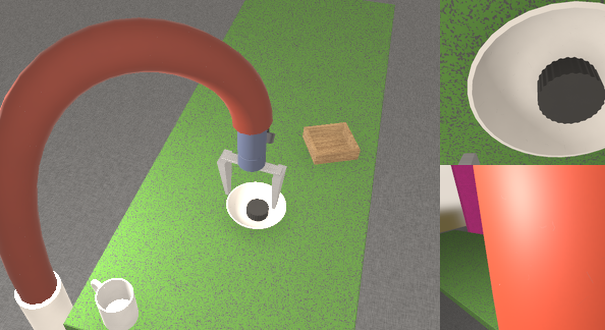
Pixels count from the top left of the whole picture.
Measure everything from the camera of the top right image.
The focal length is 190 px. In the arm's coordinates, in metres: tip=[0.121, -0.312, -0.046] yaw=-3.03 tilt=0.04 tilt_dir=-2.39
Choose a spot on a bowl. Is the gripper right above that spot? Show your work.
Bowl: at (554, 39)
Spot straight below the gripper: (553, 115)
Error right in the picture: about -0.001 m
Error up in the picture: about 0.054 m
Picture right, in the arm's axes = (cos(yaw), sin(yaw)) = (cos(-3.03), sin(-3.03)) = (-0.994, -0.111)
Picture up, in the arm's axes = (-sin(yaw), cos(yaw)) = (0.111, -0.994)
Move = error right * picture right + error up * picture up = -0.001 * (-0.994, -0.111) + 0.054 * (0.111, -0.994) = (0.007, -0.054) m
New position = tip + move = (0.121, -0.312) + (0.007, -0.054) = (0.128, -0.366) m
Length of the move = sqrt(0.007^2 + (-0.054)^2) = 0.054 m
Lined up (within 0.02 m)? 0.054 >= 0.02, so no
